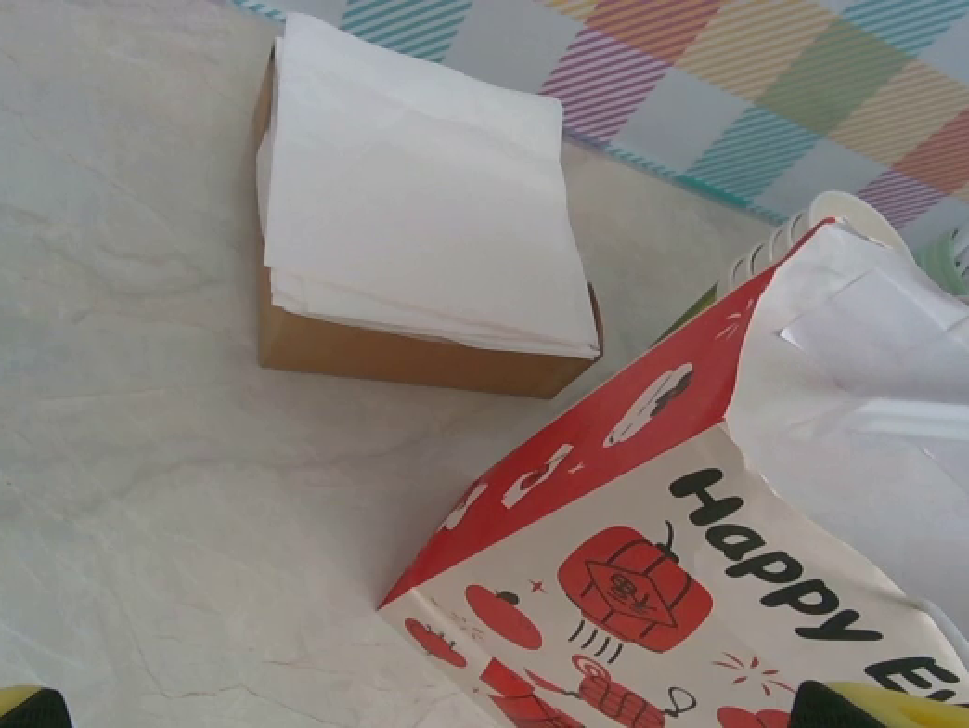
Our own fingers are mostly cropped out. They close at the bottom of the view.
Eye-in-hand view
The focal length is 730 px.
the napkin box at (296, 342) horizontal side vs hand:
left
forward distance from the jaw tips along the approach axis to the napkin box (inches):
12.5
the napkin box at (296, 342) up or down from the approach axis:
down
